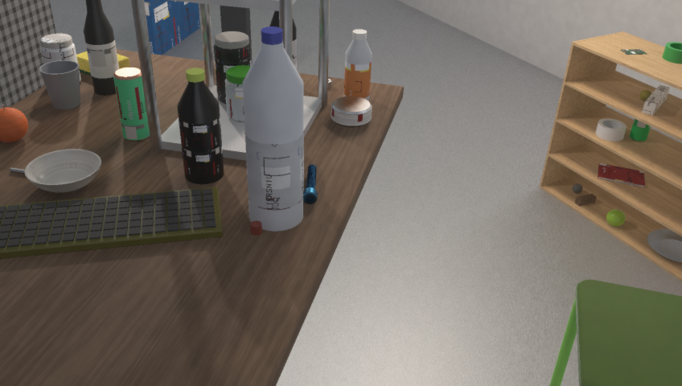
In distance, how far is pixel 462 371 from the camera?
2.026 m

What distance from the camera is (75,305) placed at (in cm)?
88.7

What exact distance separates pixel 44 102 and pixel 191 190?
529mm

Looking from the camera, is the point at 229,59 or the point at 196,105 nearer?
the point at 196,105

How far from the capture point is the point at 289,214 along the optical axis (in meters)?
1.038

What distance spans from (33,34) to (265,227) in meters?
0.992

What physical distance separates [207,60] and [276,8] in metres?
0.418

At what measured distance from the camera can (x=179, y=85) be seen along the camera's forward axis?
59.63 inches

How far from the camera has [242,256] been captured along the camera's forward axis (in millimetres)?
990

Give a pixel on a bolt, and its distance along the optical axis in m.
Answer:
[310,186], 1.127 m

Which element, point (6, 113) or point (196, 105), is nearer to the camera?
point (196, 105)

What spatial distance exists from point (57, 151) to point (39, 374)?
1.642 feet

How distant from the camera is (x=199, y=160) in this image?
1131 mm

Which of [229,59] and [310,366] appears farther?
[310,366]

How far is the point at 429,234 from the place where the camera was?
103.45 inches

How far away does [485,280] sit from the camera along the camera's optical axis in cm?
239.8

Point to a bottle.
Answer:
(274, 135)

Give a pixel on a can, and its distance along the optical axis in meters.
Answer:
(131, 104), 1.236 meters

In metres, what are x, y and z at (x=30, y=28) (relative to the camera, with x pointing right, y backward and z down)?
(-0.766, -1.635, -0.407)

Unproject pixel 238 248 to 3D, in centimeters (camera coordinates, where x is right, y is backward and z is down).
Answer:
(-15.6, -100.5, 8.5)
